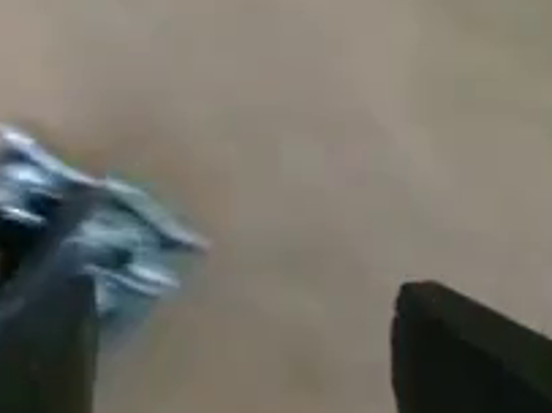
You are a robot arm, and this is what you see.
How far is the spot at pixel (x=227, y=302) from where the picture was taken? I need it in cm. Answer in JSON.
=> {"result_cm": 13.6}
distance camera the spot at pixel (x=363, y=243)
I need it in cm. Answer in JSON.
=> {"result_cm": 13.9}
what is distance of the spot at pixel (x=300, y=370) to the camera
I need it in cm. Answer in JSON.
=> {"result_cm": 13.8}
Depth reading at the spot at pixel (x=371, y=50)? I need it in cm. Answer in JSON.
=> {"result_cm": 13.9}
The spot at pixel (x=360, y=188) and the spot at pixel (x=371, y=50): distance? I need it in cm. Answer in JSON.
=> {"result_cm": 2.2}
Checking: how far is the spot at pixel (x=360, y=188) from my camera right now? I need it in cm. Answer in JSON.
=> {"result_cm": 13.9}
